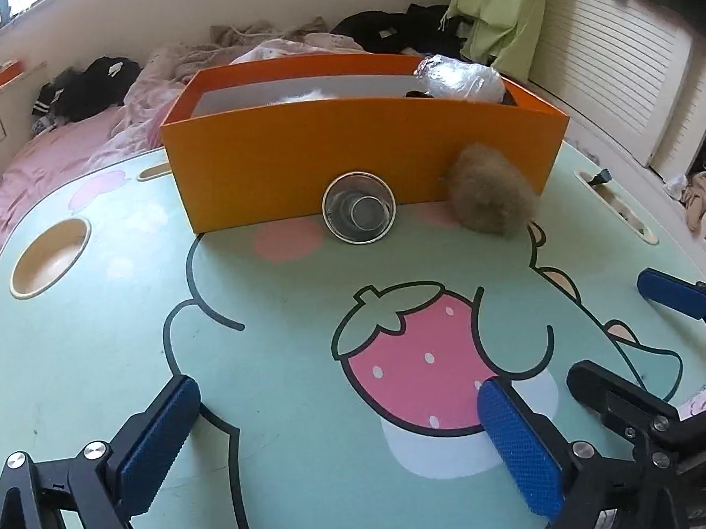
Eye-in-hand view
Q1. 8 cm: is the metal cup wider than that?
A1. no

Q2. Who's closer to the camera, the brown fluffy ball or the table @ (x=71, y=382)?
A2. table

